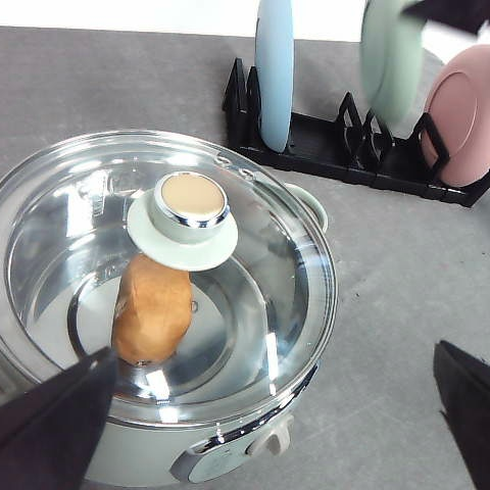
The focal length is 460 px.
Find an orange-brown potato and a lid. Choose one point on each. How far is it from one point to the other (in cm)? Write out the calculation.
Orange-brown potato: pixel (154, 296), depth ≈ 33.5 cm
Lid: pixel (52, 247), depth ≈ 35.8 cm
Difference in the image plane ≈ 9.2 cm
Depth difference = 35.8 − 33.5 = 2.3 cm
Distance = √(difference in the image plane² + depth difference²) = √(9.2² + 2.3²) = 9.5 cm
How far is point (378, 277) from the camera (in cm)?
58.2
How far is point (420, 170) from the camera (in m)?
0.73
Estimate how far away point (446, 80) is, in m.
0.69
